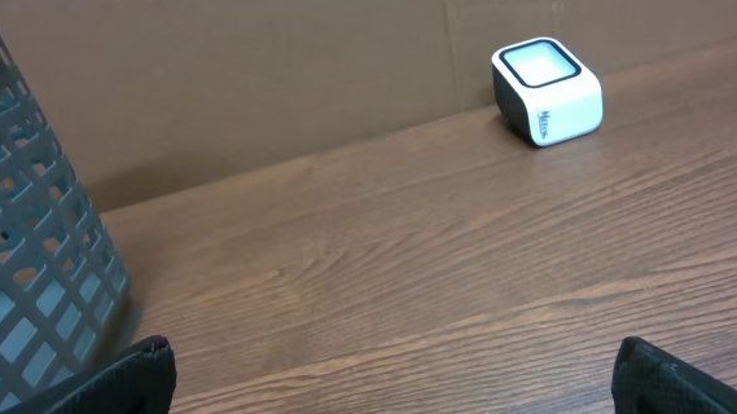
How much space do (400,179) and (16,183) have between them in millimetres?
346

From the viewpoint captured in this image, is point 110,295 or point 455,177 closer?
point 110,295

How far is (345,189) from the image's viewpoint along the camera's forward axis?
1.689 feet

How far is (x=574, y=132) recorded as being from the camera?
47.0 centimetres

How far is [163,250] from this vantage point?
1.662 feet

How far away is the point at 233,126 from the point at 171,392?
1.907ft

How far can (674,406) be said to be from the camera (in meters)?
0.067

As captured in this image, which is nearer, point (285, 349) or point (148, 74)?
point (285, 349)

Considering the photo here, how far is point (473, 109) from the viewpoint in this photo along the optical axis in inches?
24.49

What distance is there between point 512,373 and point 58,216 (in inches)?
13.32

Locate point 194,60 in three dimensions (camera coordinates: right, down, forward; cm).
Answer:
(-23.2, -19.7, 57.6)

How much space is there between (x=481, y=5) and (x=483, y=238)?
34.9 cm

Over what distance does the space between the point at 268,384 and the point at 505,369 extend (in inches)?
6.53

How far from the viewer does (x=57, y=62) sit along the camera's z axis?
572 millimetres

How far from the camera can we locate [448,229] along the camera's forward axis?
39.8cm

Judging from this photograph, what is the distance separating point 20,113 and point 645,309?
0.452m

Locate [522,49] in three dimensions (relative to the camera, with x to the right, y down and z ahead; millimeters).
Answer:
(188, -192, 506)

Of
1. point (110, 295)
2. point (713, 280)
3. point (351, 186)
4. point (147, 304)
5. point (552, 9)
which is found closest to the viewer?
point (713, 280)

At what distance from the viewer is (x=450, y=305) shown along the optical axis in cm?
31.9

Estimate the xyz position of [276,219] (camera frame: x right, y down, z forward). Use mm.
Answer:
(-107, 15, 499)

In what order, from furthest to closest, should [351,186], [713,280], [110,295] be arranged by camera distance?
[351,186] > [110,295] > [713,280]

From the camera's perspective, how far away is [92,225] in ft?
1.171

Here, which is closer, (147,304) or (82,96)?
(147,304)
